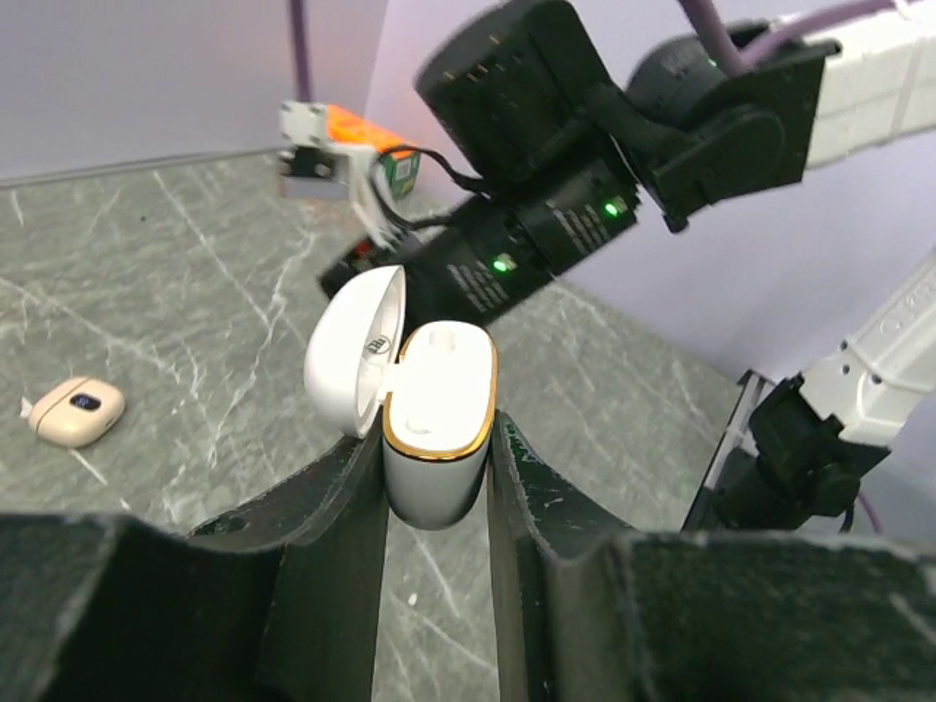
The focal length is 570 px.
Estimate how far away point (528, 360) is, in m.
0.624
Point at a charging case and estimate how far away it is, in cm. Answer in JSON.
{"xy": [436, 391], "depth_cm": 12.5}
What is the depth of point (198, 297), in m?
0.537
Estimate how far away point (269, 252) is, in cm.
63.1
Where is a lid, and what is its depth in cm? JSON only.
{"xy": [353, 350], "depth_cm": 11.4}
